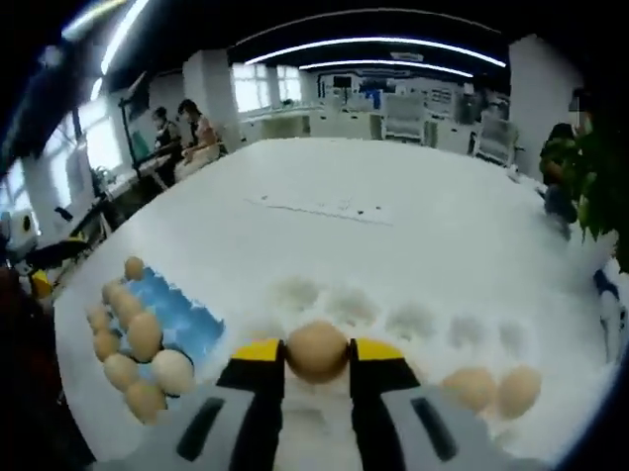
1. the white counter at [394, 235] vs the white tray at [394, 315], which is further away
the white counter
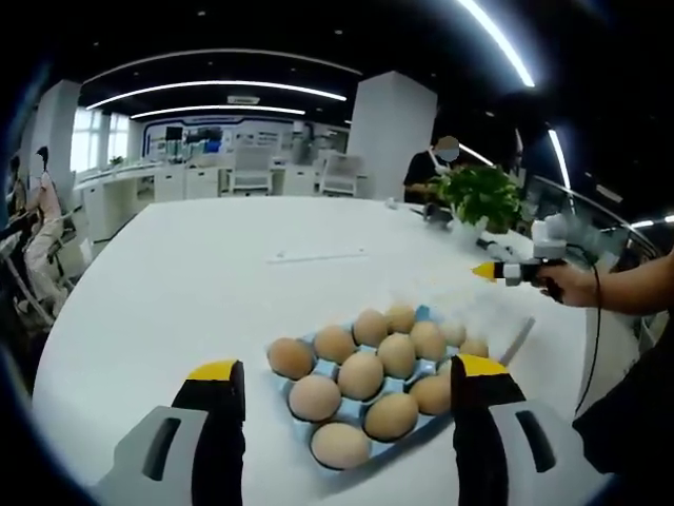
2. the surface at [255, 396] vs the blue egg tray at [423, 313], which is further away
the blue egg tray at [423, 313]
